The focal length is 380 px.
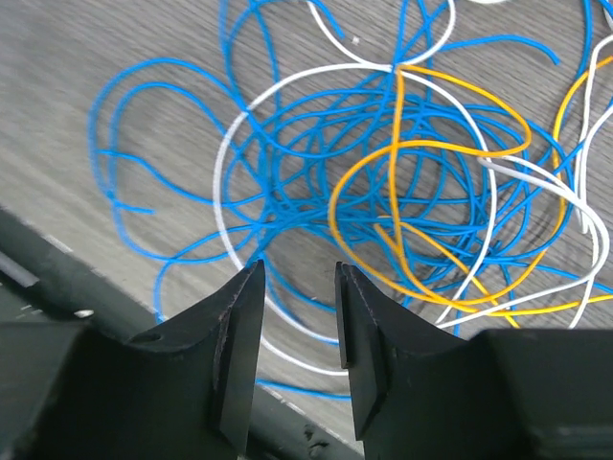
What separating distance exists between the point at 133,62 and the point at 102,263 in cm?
10.7

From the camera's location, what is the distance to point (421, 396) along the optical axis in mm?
52

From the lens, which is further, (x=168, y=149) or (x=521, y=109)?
(x=168, y=149)

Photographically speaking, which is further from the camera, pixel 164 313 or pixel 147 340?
pixel 164 313

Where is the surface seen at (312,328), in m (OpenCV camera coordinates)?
(0.002, 0.050, 0.192)

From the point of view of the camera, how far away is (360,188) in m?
0.179

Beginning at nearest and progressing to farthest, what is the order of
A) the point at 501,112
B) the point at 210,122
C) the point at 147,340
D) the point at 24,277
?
the point at 147,340 < the point at 501,112 < the point at 210,122 < the point at 24,277

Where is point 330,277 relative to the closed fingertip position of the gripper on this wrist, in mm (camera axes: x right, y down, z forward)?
(14, 6, 38)

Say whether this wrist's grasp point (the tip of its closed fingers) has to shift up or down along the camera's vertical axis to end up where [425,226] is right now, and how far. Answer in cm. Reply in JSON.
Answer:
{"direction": "up", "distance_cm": 1.9}

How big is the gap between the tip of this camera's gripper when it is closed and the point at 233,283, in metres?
0.038

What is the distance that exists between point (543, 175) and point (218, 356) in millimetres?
160

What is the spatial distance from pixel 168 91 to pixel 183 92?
0.011 m

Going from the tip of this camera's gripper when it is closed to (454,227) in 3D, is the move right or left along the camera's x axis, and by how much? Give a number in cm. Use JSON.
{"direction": "right", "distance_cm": 6.9}

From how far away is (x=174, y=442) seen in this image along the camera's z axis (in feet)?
0.199

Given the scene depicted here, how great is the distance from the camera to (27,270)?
0.749 feet

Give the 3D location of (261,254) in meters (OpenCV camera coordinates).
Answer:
(-0.023, 0.012, 0.189)

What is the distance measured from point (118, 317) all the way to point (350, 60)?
19.3 cm

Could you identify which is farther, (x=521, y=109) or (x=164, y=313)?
(x=164, y=313)

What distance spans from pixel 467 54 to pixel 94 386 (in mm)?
184

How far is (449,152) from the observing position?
0.171m

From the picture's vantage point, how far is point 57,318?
0.219 metres

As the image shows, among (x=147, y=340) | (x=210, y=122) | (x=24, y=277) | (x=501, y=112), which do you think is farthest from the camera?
(x=24, y=277)

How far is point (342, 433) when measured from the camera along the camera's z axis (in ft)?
0.646

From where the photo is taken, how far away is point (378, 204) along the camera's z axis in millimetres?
177

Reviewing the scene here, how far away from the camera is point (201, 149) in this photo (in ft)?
0.619

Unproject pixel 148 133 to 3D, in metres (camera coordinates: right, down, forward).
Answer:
(-0.082, -0.049, 0.192)

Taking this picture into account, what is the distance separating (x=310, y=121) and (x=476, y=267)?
0.100m
